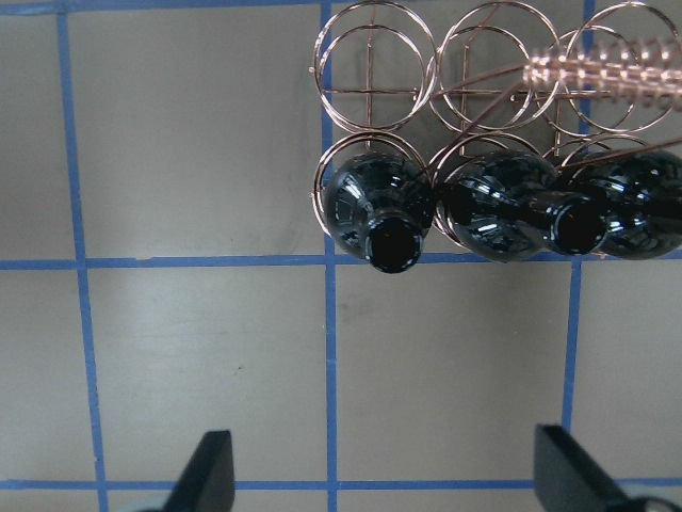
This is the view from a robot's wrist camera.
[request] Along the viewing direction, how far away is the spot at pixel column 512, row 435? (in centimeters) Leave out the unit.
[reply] 50
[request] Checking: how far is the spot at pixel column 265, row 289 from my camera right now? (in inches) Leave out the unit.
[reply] 19
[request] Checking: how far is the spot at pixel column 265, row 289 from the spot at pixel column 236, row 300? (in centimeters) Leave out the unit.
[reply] 3
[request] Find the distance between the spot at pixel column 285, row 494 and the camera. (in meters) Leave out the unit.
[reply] 0.52
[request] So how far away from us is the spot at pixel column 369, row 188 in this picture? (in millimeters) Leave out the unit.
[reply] 296
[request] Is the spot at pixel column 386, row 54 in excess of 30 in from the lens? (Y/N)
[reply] N
